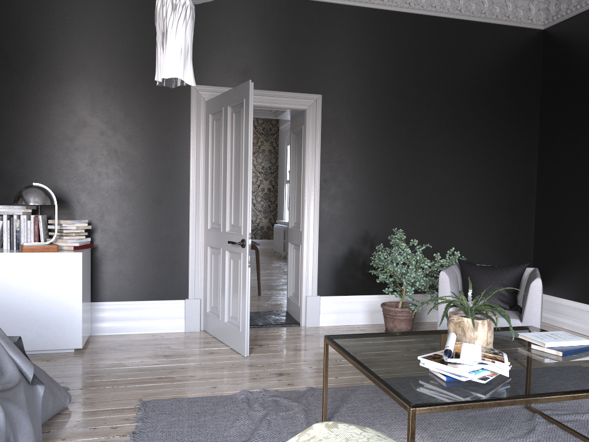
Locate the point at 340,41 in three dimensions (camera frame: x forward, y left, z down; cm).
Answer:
(556, -50, -207)

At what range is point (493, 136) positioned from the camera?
6101 mm

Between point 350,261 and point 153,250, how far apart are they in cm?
214

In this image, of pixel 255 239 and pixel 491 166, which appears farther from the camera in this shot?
pixel 255 239

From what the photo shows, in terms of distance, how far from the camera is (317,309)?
5609 millimetres

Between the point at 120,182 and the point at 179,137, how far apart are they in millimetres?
745

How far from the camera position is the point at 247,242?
4.37 metres

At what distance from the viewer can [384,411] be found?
3.31 m

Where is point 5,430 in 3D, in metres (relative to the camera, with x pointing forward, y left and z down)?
(2.34, 1.33, 0.91)

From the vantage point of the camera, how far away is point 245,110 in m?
4.39

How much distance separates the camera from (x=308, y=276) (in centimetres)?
560

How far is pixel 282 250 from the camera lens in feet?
41.4

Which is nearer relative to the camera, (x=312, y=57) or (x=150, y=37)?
(x=150, y=37)

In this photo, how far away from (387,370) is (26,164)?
13.4ft

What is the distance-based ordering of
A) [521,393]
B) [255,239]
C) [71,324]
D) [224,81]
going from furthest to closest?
[255,239], [224,81], [71,324], [521,393]

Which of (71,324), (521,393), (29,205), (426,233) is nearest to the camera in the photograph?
(521,393)

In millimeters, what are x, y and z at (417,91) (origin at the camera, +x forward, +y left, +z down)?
(5821, -1402, -1590)

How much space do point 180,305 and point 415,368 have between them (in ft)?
10.9

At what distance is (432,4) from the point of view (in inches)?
226

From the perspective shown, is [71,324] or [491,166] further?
[491,166]

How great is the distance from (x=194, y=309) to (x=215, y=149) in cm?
165

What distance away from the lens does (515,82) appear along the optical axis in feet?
20.1

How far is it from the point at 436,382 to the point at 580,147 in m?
4.53
